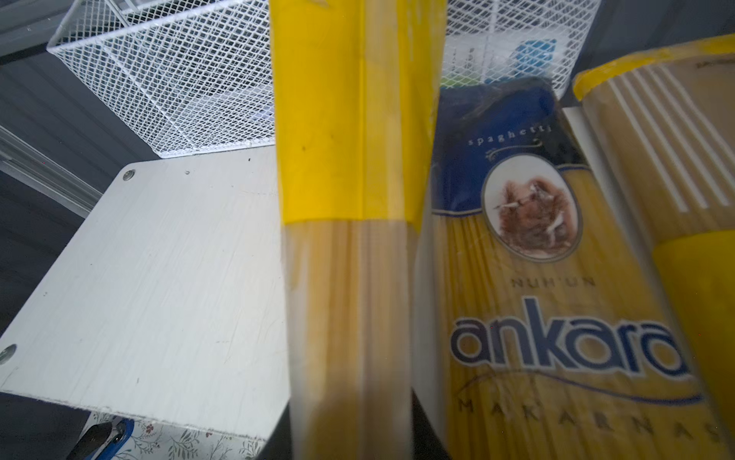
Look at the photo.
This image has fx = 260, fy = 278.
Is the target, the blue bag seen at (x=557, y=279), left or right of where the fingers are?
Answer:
Right.
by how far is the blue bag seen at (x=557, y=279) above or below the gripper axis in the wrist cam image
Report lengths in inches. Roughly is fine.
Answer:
Up by 1 inch.
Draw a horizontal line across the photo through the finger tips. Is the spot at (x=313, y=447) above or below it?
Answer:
The spot at (x=313, y=447) appears below the finger tips in the photo.
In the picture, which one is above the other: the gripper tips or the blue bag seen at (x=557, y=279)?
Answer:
In the picture, the blue bag seen at (x=557, y=279) is above the gripper tips.
